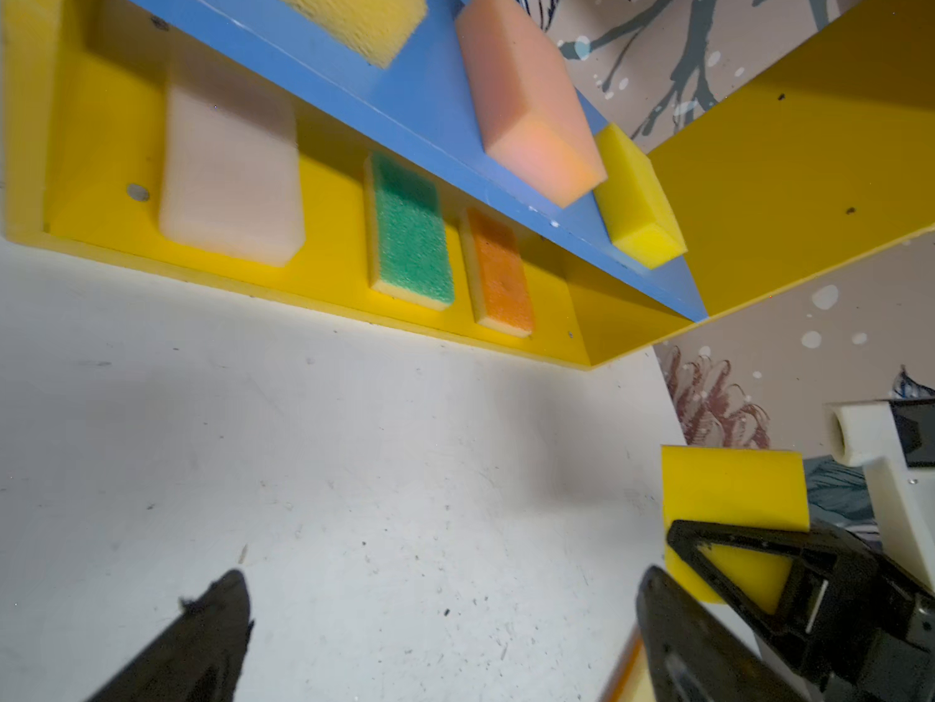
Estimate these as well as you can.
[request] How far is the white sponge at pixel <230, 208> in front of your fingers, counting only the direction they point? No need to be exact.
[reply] Around 17 centimeters.
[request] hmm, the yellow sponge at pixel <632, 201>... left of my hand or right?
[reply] Right.
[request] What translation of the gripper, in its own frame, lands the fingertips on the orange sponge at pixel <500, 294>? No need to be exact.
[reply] Right 6 centimeters / down 5 centimeters / forward 30 centimeters.
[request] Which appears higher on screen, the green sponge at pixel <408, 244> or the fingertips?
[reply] The green sponge at pixel <408, 244>.
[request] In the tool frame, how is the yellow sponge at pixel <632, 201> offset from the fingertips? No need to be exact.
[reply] Right 13 centimeters / up 4 centimeters / forward 24 centimeters.
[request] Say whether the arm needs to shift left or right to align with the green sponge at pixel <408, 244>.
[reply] Left.
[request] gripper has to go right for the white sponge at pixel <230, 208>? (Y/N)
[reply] N.
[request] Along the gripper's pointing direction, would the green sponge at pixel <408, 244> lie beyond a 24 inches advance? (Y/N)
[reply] N.
